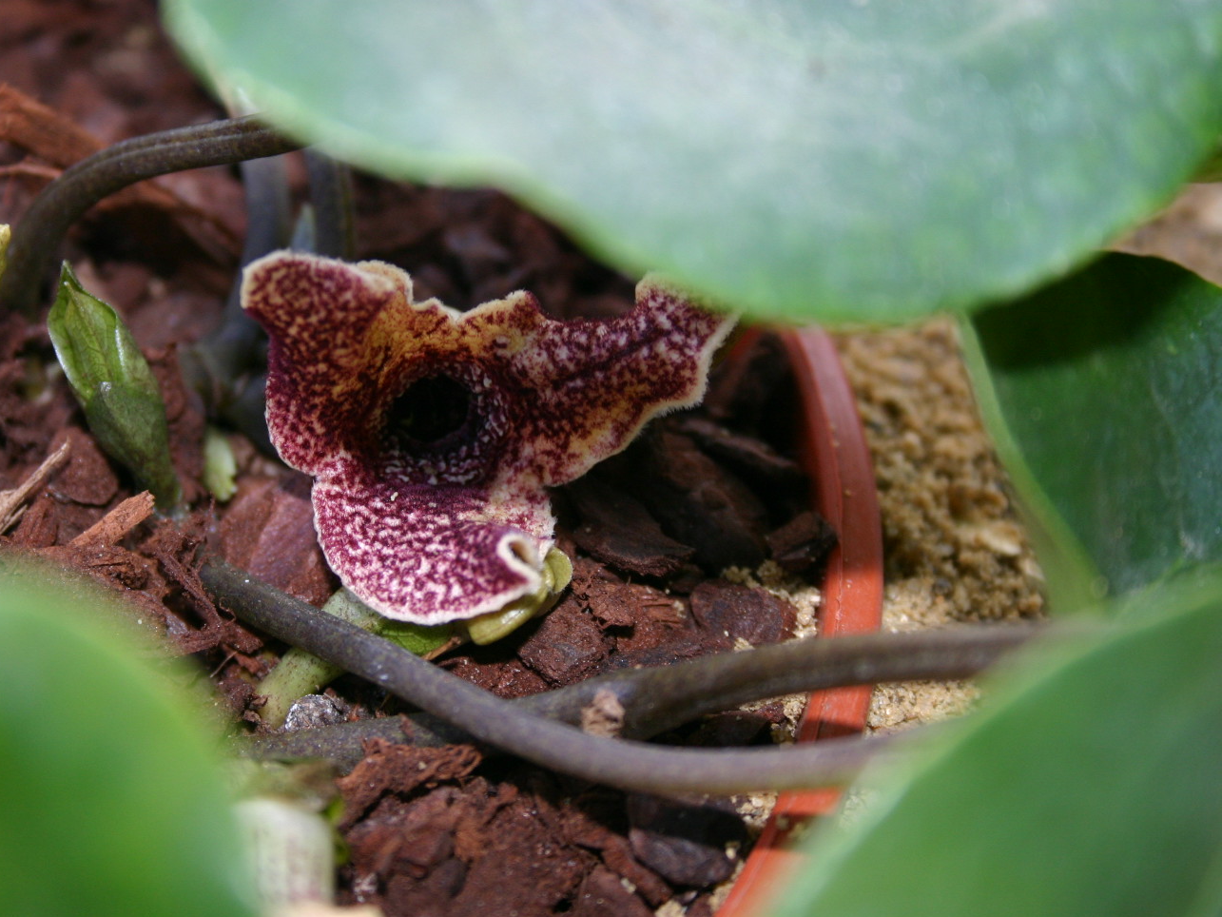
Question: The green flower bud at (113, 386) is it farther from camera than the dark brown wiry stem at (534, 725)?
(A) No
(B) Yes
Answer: B

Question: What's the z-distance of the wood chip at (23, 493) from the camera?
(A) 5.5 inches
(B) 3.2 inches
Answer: A

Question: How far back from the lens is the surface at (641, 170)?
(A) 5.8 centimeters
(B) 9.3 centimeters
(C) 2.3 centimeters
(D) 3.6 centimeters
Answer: B

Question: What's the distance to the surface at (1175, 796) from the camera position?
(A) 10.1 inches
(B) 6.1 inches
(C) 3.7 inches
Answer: C

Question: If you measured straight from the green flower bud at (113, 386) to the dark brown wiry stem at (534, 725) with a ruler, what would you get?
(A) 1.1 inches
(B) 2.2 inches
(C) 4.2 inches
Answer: B

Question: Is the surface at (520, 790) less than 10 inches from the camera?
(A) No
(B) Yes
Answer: B

